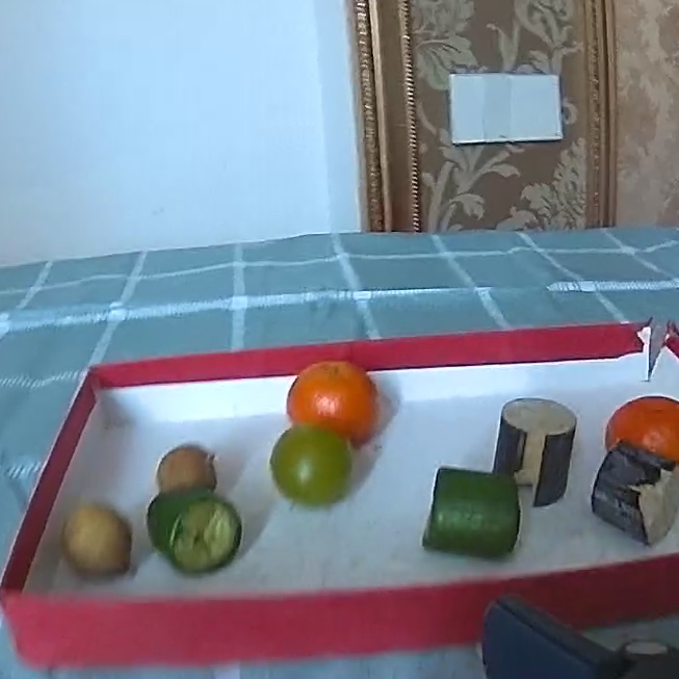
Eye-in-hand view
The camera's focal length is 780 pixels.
Prompt: What would you say the width of the round green fruit located at x=310, y=455 is?
[A] 33 millimetres
[B] 52 millimetres
Response: A

